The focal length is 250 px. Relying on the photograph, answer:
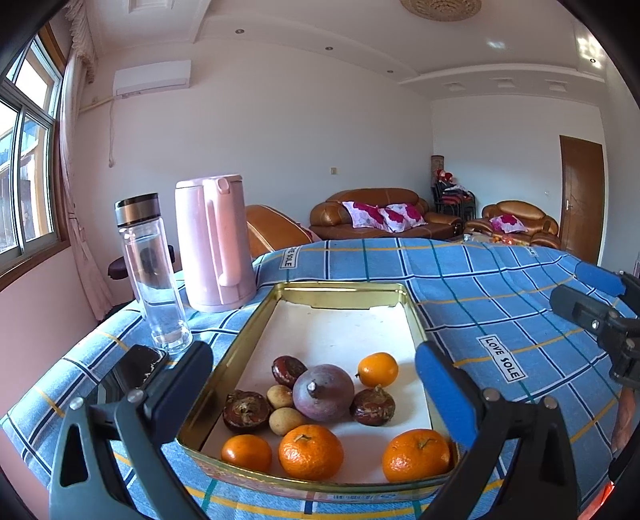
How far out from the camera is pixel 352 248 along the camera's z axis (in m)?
0.511

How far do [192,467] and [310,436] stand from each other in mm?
111

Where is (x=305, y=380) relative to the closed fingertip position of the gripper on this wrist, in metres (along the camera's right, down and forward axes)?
(-0.006, 0.052, 0.056)

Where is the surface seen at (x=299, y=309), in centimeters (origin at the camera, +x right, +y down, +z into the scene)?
(-2.0, 5.5, 37.7)

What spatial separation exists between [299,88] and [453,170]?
313.3 cm

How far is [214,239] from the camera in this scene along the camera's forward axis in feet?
1.157

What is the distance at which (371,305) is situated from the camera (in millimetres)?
365

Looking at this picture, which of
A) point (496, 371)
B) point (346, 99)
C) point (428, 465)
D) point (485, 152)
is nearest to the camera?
point (428, 465)

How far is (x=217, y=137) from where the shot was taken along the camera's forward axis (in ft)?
6.691

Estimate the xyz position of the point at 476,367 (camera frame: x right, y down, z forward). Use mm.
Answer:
(193, 111, 225)

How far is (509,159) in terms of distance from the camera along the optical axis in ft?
8.987

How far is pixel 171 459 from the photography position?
0.137m

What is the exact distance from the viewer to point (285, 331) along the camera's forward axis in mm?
327

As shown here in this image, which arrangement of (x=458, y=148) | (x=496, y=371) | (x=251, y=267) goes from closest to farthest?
(x=496, y=371) < (x=251, y=267) < (x=458, y=148)

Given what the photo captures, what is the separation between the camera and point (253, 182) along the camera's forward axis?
2408 mm

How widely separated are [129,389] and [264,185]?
2.537 meters

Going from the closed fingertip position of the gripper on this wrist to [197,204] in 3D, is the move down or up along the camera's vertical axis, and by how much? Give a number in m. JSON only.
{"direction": "up", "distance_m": 0.142}

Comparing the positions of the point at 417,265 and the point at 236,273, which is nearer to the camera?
the point at 236,273

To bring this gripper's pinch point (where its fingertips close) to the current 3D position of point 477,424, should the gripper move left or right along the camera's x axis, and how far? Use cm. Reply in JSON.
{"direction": "right", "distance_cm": 5.1}

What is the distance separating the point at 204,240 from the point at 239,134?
2342 mm

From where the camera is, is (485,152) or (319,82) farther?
(485,152)

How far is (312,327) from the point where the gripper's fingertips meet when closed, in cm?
20.9

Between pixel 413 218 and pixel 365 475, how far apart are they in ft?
10.350

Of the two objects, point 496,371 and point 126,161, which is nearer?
point 496,371

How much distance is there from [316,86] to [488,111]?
10.024 ft

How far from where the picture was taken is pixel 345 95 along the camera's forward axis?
2647 millimetres

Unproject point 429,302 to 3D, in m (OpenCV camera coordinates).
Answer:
(0.199, 0.049, 0.383)
